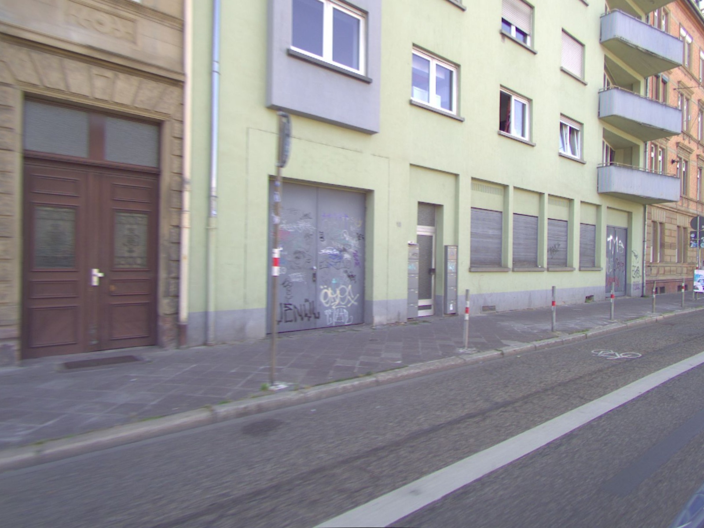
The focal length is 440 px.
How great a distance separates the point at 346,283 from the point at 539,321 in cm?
473

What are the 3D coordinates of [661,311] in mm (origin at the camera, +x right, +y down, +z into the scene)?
(9113, 1346, 12505)

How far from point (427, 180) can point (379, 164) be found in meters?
1.63

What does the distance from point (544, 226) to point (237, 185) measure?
1018cm

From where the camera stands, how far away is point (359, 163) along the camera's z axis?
898 centimetres

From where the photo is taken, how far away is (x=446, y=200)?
10837 millimetres

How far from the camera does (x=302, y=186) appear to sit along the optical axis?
8.53 m

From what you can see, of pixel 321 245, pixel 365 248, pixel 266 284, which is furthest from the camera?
pixel 365 248

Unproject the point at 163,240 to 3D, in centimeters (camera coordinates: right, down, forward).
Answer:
(-287, -35, 682)

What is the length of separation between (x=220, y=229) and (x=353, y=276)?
3.09 meters

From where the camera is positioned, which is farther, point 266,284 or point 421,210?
point 421,210

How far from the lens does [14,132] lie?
18.4 feet

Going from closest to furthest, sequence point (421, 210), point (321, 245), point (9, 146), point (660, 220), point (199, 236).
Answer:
point (9, 146)
point (199, 236)
point (321, 245)
point (421, 210)
point (660, 220)

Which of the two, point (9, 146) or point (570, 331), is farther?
point (570, 331)

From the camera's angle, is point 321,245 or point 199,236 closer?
point 199,236

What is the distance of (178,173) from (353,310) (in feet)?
14.3

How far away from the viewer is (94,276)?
642 cm

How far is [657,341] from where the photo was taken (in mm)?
8326

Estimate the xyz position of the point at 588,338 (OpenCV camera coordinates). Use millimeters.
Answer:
(4916, 1478, 8872)

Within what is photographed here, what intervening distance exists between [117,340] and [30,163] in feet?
8.58

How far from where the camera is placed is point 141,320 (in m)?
6.90

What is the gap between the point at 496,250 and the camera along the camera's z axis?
1236cm

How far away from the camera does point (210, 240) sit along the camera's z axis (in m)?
7.07
